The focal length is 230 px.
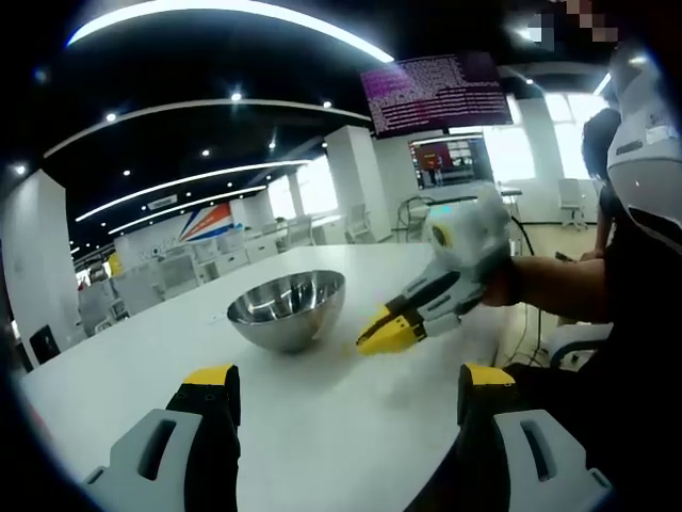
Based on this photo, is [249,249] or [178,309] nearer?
[178,309]

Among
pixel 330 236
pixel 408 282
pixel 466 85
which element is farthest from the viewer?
pixel 330 236

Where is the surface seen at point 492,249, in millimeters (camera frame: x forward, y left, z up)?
(180, -134, 12)

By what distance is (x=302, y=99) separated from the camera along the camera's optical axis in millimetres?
2928

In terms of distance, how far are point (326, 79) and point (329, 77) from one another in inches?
2.40

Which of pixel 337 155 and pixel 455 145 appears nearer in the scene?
pixel 455 145

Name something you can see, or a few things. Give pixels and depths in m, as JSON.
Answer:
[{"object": "stainless steel bowl", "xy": [288, 307], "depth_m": 0.425}, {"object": "white table", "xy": [320, 428], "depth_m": 0.190}]

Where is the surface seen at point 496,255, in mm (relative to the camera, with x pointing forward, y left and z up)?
(183, -141, 7)

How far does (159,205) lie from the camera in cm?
463.9

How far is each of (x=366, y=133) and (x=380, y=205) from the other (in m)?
1.634

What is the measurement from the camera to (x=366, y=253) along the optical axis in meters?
0.914

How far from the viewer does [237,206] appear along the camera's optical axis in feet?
18.804

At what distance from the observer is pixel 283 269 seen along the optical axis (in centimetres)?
94.5

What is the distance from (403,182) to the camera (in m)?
4.576

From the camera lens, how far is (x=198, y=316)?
581 mm

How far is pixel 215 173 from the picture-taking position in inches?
175.23

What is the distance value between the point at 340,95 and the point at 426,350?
4.056 m

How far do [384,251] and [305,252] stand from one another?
1.708ft
